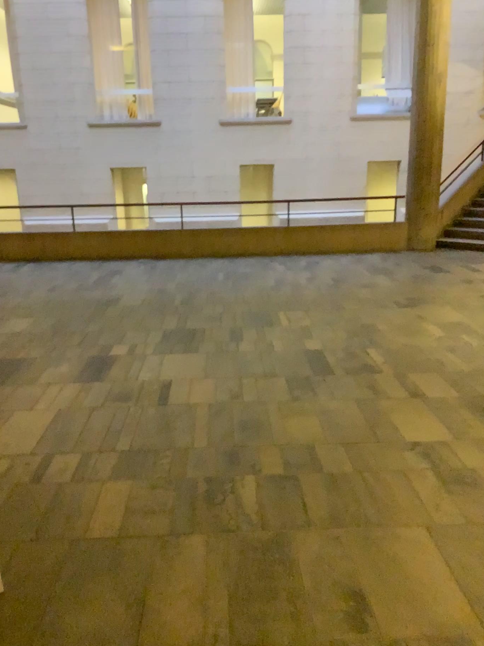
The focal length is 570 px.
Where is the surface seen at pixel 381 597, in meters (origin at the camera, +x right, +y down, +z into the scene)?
(0.50, 0.98, 2.06)

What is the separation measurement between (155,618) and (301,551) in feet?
2.10

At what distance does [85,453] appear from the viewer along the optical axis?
3115mm

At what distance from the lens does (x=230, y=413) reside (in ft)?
11.8

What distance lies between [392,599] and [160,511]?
106 cm

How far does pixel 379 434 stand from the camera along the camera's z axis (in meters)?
3.27

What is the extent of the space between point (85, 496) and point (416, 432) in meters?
1.85

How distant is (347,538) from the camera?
7.83 ft

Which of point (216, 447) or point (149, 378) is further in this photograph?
point (149, 378)

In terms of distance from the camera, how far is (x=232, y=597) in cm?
208

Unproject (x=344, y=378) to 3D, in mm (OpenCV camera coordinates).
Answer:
(732, 398, 4083)

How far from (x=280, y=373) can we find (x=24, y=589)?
2431mm

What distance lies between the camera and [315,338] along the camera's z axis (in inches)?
191

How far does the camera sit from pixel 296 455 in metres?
3.06

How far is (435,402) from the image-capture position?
368cm

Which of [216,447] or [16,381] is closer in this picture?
[216,447]

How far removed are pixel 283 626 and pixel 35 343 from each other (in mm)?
3517

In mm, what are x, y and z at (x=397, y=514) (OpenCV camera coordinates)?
(689, 848, 2539)

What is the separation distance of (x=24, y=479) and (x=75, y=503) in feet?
1.25

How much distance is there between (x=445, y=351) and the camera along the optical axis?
4.51 metres
